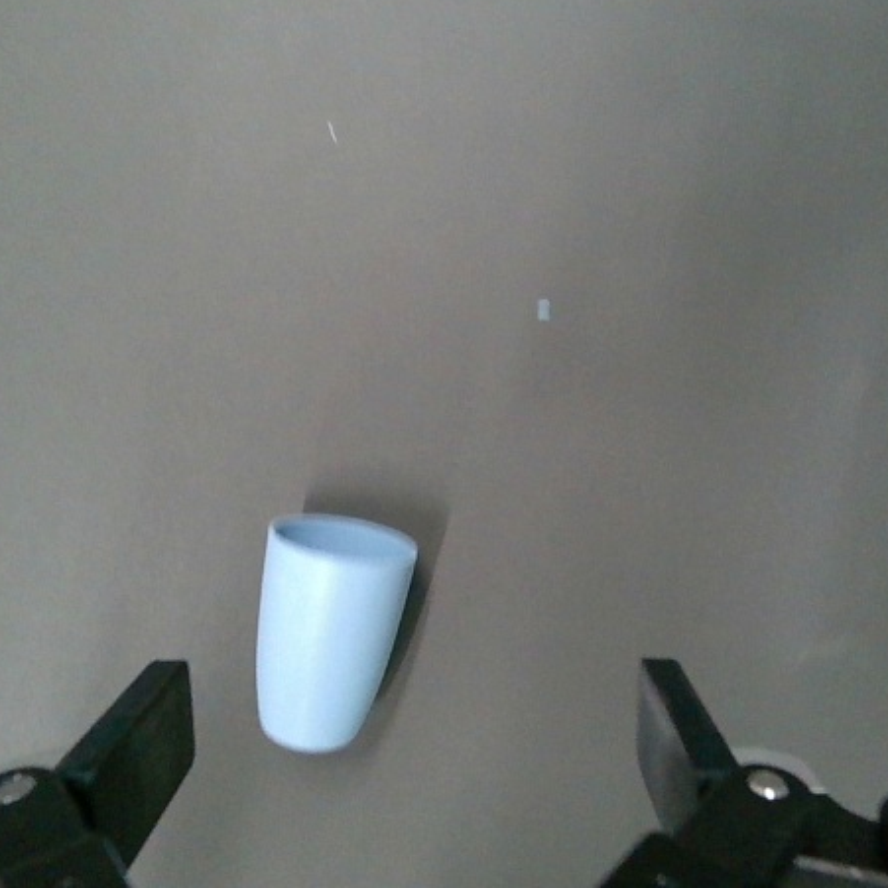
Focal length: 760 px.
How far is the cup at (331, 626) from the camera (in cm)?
39.7
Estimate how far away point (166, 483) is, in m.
0.43
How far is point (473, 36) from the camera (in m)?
0.44
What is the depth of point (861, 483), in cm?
45.9
